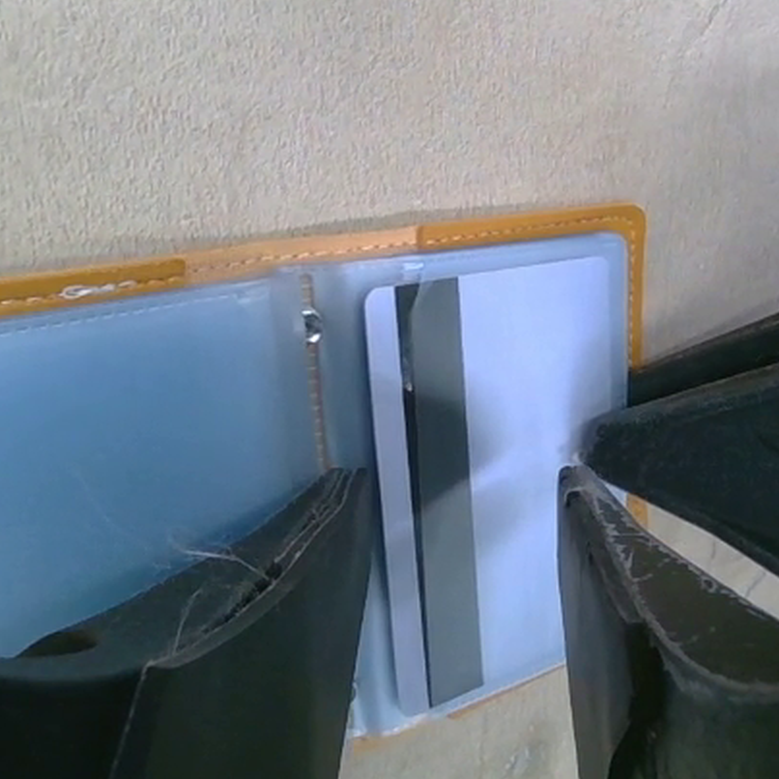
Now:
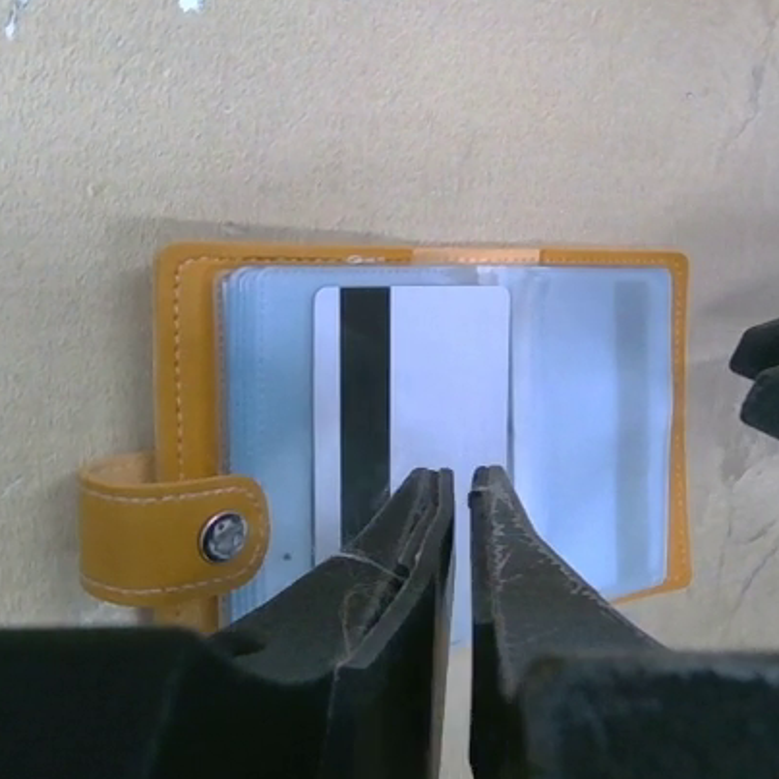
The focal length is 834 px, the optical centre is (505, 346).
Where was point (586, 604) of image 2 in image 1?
on the gripper
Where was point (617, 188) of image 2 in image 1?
[508, 149]
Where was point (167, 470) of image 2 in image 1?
out of view
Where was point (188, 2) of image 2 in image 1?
out of view
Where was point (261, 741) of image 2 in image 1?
on the gripper
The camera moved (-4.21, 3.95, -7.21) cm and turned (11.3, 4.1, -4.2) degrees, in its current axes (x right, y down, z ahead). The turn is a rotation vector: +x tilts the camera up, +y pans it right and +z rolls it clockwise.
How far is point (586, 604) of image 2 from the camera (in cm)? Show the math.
In image 1: it moves with the camera, so can't triangulate
Estimated depth: about 8.5 cm
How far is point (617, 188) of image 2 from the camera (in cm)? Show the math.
In image 1: (508, 149)
Lens distortion: small
Without the rotation = (508, 149) rotated by (-11.3, -4.1, 4.2) degrees = (457, 315)
Shift in x = 457 - 617 = -160 px
Pixels from centre = 457 - 505 = -48 px
Depth = (focal length * move right - pixels from centre * move ahead) / shift = (834 * (-4.21) - (-48) * (-7.21)) / (-160) = (-3511.14 - 346.08) / (-160) = -3857.22 / (-160) = 24.1 cm
